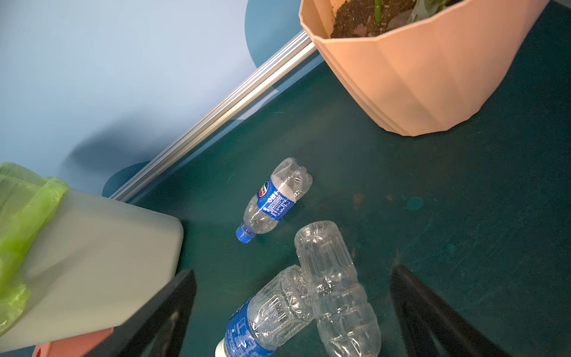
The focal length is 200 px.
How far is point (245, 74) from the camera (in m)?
0.44
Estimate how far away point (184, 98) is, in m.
0.46
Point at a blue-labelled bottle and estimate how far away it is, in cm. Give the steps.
Pixel: (290, 181)
Endpoints: (238, 239), (303, 166)
Span in pixels = sqrt((303 - 238)**2 + (239 - 166)**2) = 98 px
Real span ~ 15.9 cm
Depth = focal length * real span / span in pixels = 200 * 15.9 / 98 = 32.4 cm
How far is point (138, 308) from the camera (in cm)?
37.9
